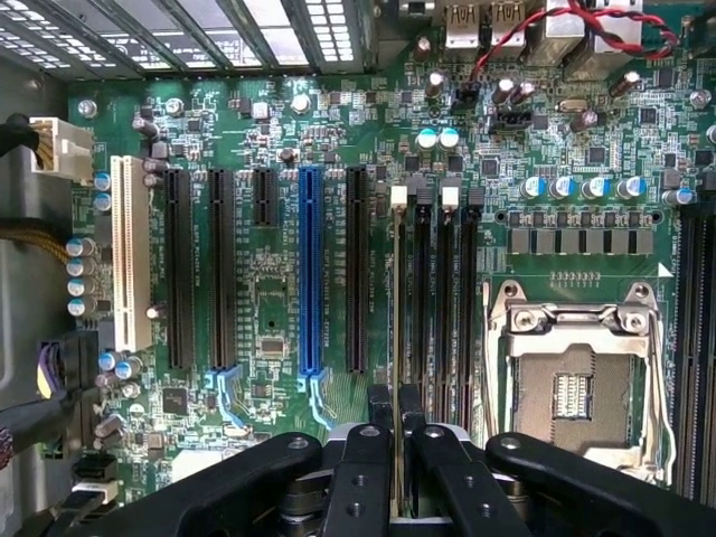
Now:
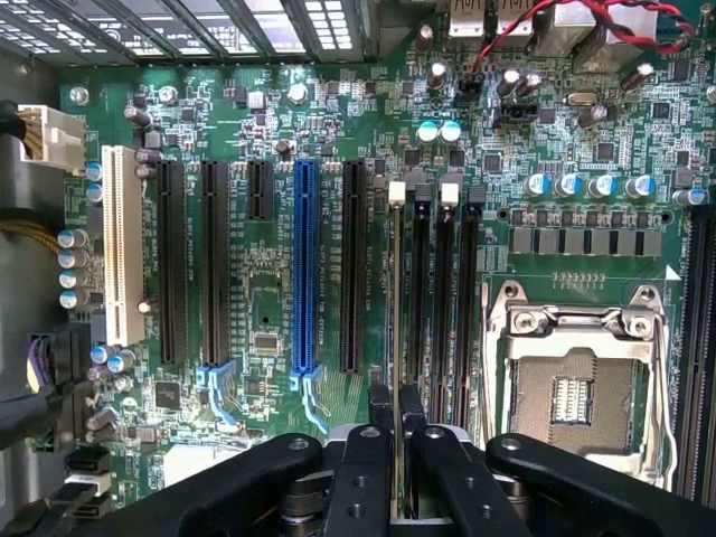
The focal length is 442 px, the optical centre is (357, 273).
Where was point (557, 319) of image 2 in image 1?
[556, 316]
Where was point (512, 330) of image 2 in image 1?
[513, 328]
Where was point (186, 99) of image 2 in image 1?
[192, 110]
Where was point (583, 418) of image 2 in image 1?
[584, 414]
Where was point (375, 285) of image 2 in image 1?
[378, 288]
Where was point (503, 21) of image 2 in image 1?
[497, 33]
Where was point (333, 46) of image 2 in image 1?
[335, 58]
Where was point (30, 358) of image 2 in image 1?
[41, 365]
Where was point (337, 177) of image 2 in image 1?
[340, 183]
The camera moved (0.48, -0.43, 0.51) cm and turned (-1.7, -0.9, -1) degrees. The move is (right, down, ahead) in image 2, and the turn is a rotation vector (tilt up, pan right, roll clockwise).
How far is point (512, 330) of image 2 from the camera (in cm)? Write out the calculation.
Same point in image 1: (513, 328)
Lens distortion: small
Without the rotation = (513, 328) rotated by (1.7, 0.9, 1) degrees = (519, 318)
Shift in y = 318 - 330 = -12 px
Pixels from centre = 318 - 273 = 45 px
Depth = (focal length * move down - pixels from centre * move ahead) / shift = (442 * (-0.43) - 45 * 0.51) / (-12) = (-190.06 - 22.95) / (-12) = -213.01 / (-12) = 17.8 cm
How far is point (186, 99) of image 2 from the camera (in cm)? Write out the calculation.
Same point in image 1: (192, 110)
Lens distortion: small
Without the rotation = (192, 110) rotated by (1.7, 0.9, 1) degrees = (201, 93)
Shift in x = 201 - 186 = 15 px
Pixels from centre = 201 - 357 = -156 px
Depth = (focal length * move right - pixels from centre * move ahead) / shift = (442 * 0.48 - (-156) * 0.51) / 15 = (212.16 - (-79.56)) / 15 = 291.72 / 15 = 19.4 cm
